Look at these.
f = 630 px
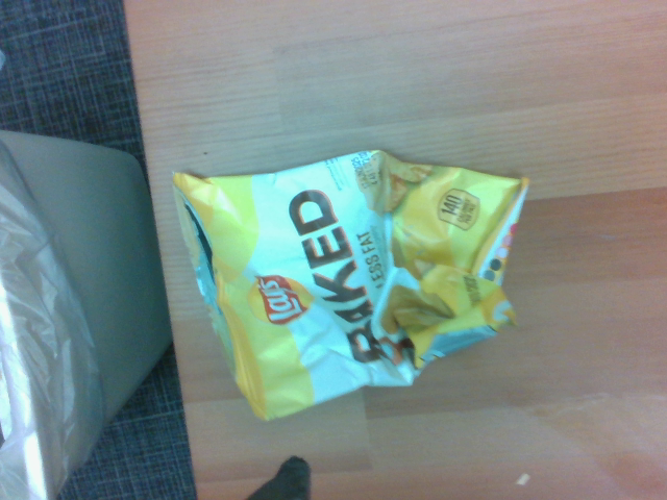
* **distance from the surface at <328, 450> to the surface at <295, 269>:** 10.0 centimetres
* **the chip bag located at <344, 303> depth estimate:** 28.0 centimetres
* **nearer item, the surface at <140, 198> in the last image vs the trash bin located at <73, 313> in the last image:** the trash bin located at <73, 313> in the last image
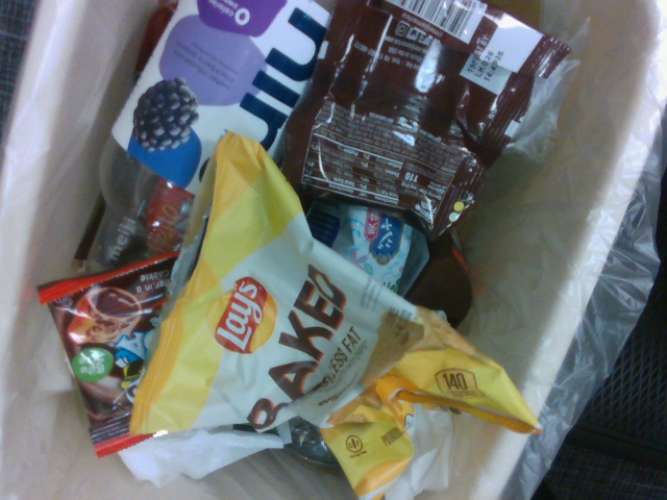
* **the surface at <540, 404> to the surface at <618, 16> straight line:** 17.8 centimetres
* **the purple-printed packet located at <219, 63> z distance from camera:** 27.5 centimetres
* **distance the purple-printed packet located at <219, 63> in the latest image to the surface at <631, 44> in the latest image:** 17.5 centimetres
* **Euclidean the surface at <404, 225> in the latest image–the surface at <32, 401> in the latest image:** 20.4 centimetres
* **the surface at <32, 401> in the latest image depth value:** 29.9 centimetres
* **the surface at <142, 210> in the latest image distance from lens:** 31.0 centimetres
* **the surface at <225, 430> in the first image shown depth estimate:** 32.4 centimetres
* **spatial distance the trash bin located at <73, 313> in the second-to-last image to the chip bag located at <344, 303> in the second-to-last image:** 27.1 centimetres
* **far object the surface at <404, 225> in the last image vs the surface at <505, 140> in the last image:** the surface at <404, 225> in the last image
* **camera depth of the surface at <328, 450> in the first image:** 32.1 centimetres
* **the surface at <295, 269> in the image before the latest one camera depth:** 28.8 centimetres
